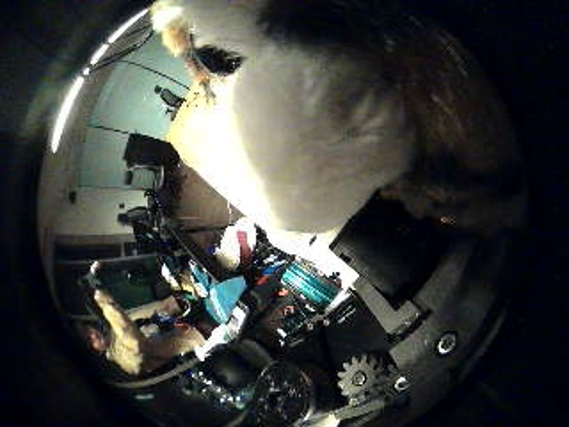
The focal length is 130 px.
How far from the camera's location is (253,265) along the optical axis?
117.2 centimetres

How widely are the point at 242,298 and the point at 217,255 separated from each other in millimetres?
912

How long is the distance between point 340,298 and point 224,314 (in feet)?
1.741

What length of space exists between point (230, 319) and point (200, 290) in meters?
0.310

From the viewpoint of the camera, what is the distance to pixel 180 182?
2635mm

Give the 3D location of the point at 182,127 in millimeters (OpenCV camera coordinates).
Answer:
(-1150, -941, 1124)

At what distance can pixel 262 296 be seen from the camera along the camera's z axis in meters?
0.558

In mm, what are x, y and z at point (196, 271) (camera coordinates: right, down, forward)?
(-443, 312, 569)

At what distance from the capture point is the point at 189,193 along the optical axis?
2394 millimetres

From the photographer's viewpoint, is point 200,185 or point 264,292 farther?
point 200,185

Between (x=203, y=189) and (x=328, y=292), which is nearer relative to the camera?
(x=328, y=292)

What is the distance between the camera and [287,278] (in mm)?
555

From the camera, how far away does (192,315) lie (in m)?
0.566

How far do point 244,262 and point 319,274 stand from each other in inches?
34.86

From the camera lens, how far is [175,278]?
67.1 cm

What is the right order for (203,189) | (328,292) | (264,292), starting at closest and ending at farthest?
(328,292), (264,292), (203,189)

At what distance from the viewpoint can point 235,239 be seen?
46.53 inches

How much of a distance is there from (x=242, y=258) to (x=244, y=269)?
11.4 cm

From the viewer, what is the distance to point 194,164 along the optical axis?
868 millimetres

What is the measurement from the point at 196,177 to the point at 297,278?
8.772 ft

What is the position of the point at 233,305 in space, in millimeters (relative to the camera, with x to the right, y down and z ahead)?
(-219, 419, 490)

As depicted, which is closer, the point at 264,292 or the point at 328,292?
the point at 328,292

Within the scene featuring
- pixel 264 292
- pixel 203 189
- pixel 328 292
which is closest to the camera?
pixel 328 292
